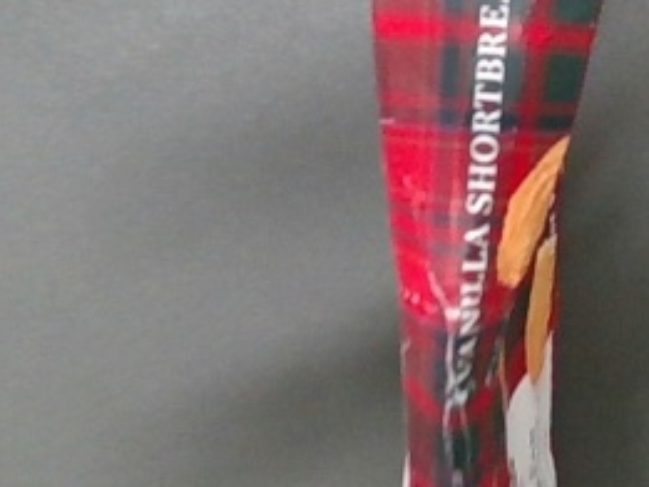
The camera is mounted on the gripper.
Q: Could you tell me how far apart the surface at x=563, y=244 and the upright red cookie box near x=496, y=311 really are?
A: 11.1 cm
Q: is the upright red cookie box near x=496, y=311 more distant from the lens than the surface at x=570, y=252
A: nope
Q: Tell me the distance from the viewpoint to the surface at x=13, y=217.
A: 27.9 cm
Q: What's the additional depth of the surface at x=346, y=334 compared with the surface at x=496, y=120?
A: 12.6 cm
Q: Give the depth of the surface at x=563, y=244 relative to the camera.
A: 26.5 cm
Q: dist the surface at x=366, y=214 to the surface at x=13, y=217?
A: 9.7 cm
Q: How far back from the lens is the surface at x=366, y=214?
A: 26.8 cm
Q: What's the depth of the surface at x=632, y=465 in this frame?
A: 28.1 cm
